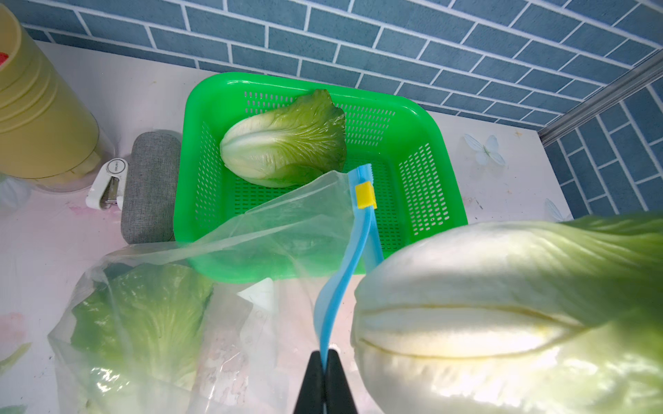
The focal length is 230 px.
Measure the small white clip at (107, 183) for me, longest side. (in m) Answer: 0.063
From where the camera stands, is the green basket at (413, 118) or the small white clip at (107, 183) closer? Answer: small white clip
